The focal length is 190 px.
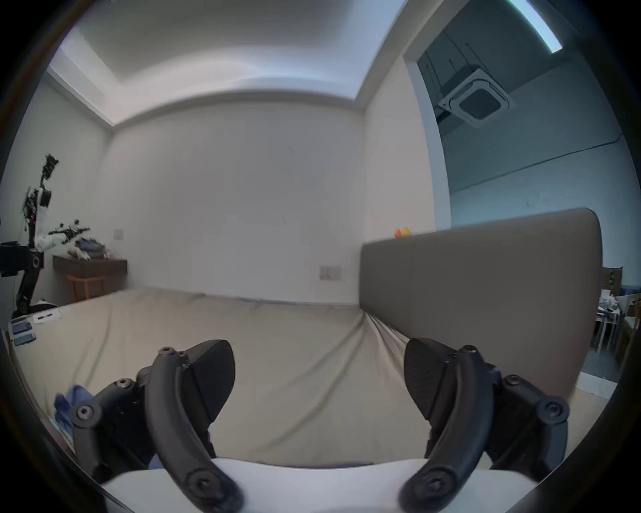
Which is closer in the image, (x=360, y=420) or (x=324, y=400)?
(x=360, y=420)

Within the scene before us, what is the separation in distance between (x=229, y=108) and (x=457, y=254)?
2216mm

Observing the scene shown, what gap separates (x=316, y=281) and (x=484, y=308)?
1.223 m

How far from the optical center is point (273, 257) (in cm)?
146.6

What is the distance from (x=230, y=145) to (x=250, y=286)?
1.274m

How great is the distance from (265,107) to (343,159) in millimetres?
963

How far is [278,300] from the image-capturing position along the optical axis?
146.6cm

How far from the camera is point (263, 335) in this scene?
33.99 inches

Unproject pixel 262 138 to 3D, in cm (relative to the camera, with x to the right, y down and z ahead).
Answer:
(-52.6, -107.1, 145.1)

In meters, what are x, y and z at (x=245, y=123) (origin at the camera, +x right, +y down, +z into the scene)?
(-0.707, -1.263, 1.423)

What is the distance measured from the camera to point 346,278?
5.089 ft

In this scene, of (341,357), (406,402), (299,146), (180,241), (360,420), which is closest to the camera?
(360,420)

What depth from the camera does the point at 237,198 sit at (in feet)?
4.664

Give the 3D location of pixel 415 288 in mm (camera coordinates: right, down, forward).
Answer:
(424, 141, 773)

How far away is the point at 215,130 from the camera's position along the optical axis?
1375mm

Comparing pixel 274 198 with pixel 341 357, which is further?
pixel 274 198

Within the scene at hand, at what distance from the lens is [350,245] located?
5.125 feet

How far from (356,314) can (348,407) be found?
99.6 centimetres

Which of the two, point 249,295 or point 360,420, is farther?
point 249,295

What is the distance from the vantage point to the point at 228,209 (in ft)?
4.627

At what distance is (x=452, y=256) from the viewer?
1.860 ft

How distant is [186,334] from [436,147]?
1563 millimetres

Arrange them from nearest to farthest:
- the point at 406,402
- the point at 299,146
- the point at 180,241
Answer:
the point at 406,402 < the point at 180,241 < the point at 299,146
